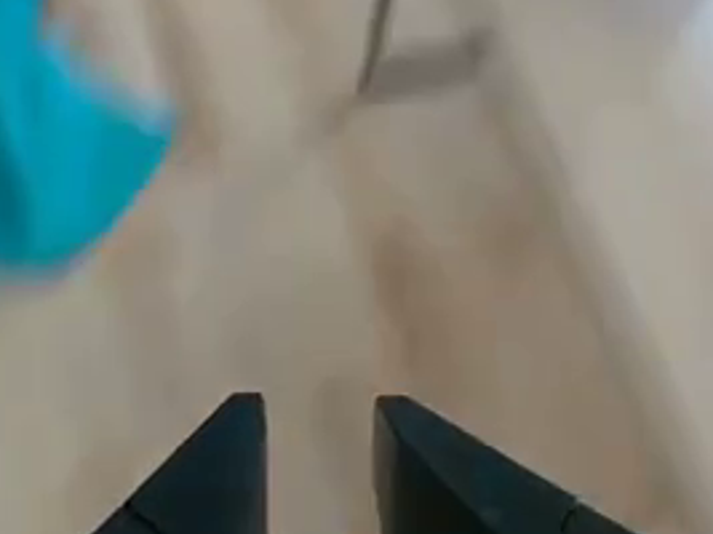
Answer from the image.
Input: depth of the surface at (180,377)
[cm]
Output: About 42 cm
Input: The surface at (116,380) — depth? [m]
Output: About 0.41 m
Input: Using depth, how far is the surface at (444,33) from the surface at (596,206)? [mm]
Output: About 248 mm
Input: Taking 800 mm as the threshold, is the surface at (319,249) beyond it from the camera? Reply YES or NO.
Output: NO
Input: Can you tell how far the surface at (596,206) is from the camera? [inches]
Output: About 12 in
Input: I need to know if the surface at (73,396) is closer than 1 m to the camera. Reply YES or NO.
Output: YES
